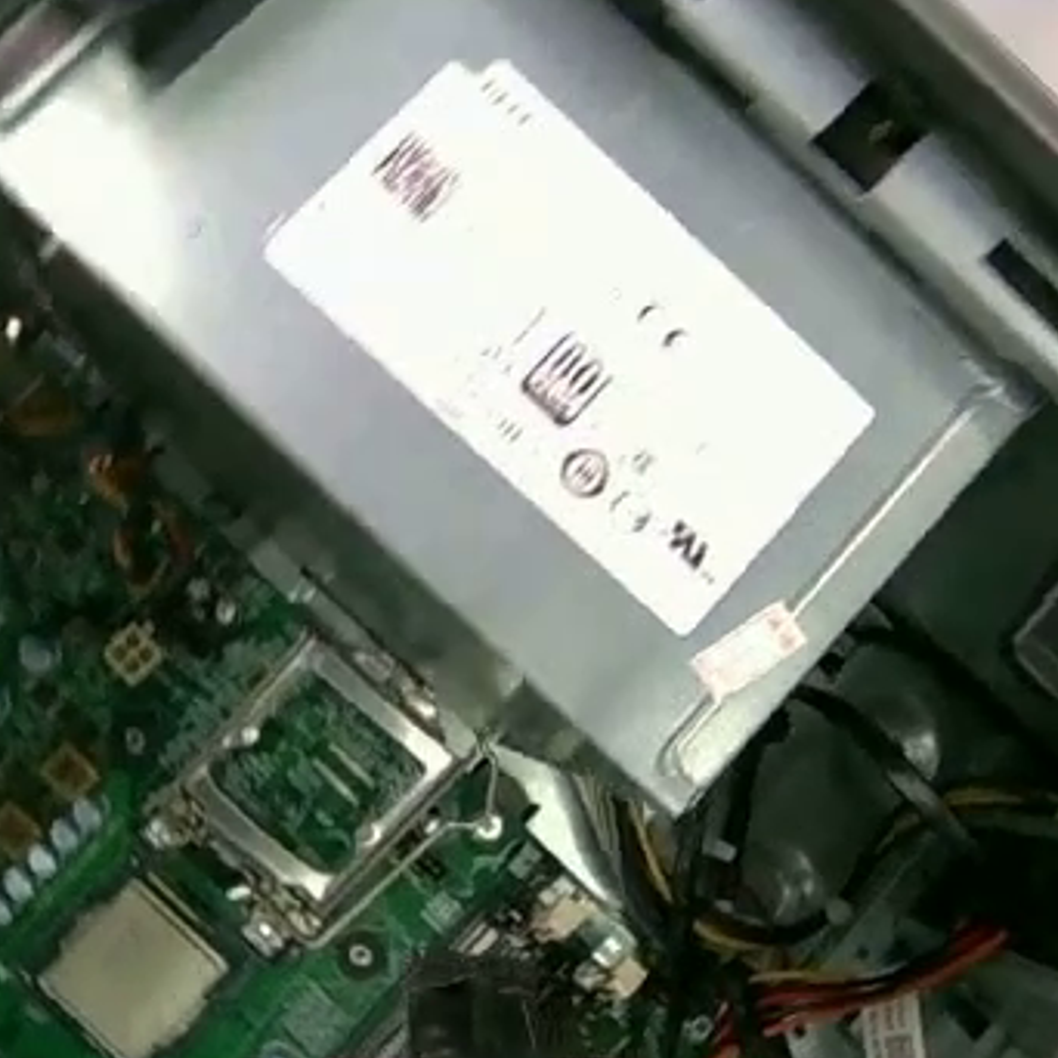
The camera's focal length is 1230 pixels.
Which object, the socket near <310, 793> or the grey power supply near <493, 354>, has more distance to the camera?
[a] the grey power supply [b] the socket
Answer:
b
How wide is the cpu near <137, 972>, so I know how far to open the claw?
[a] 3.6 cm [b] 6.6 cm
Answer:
a
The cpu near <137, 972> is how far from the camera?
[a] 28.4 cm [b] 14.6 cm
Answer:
a
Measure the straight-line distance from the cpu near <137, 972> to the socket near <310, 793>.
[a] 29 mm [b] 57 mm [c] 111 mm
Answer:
b
